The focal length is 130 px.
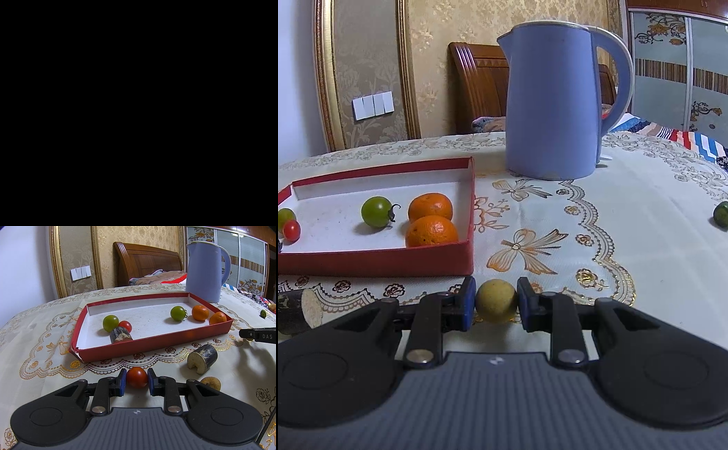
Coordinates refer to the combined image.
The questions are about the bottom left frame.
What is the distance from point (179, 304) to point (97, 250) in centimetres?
90.3

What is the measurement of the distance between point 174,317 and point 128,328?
0.112m

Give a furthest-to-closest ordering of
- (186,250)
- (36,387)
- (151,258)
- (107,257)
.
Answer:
(186,250) > (151,258) > (107,257) > (36,387)

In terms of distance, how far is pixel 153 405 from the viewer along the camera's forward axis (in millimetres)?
135

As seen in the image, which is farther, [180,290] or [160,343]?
[180,290]

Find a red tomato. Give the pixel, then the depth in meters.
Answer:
(136, 377), 0.135 meters

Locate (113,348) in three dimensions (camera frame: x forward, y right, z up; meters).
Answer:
(0.183, -0.034, -0.012)

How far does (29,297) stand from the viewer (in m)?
0.624

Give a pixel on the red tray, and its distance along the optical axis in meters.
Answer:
(155, 344), 0.202 meters

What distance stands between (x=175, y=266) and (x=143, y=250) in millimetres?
1046

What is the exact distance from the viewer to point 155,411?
0.194 feet

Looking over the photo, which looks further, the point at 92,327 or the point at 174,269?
the point at 174,269

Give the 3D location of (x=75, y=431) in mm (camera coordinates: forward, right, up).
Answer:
(41, -27, -39)

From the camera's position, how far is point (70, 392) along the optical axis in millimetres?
79

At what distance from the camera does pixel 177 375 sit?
6.69 inches

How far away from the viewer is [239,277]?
223.6cm

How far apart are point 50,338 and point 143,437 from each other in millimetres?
310

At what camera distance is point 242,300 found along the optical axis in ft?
1.581

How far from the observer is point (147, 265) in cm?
135.6
